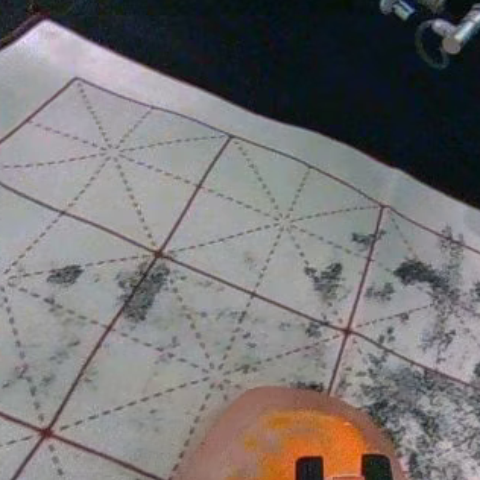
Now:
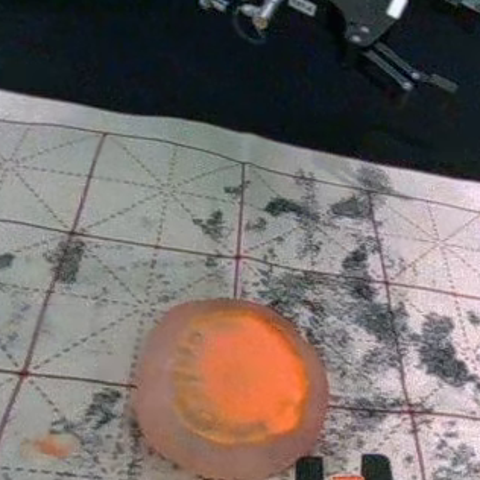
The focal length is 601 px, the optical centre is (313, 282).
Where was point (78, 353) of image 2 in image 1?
[119, 420]
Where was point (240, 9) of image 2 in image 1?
[429, 24]
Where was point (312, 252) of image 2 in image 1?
[440, 344]
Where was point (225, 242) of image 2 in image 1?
[337, 306]
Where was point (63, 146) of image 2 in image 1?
[179, 142]
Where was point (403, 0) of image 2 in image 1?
out of view
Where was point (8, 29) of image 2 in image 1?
out of view
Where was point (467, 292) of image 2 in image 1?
out of view
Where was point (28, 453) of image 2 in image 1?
out of view
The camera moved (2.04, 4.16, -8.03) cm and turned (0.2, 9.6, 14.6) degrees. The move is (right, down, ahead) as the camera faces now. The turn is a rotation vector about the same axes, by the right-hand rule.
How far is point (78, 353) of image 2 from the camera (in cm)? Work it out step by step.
Match in image 1: (119, 420)
Lens distortion: small
Corrected for the turn = (119, 420) rotated by (-0.2, -9.6, -14.6) degrees = (47, 492)
Parallax in y = 492 - 353 = 139 px
Pixels from centre = 492 - 282 = 210 px
Depth = (focal length × move down - pixels from centre × move ahead) / parallax = (601 × 4.16 - 210 × (-8.03)) / 139 = (2500.16 - (-1686.3)) / 139 = 4186.46 / 139 = 30.1 cm
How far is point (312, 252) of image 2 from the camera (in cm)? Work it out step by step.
Match in image 1: (440, 344)
Lens distortion: small
Corrected for the turn = (440, 344) rotated by (-0.2, -9.6, -14.6) degrees = (350, 324)
Parallax in y = 324 - 252 = 72 px
Pixels from centre = 324 - 282 = 42 px
Depth = (focal length × move down - pixels from centre × move ahead) / parallax = (601 × 4.16 - 42 × (-8.03)) / 72 = (2500.16 - (-337.26)) / 72 = 2837.42 / 72 = 39.4 cm
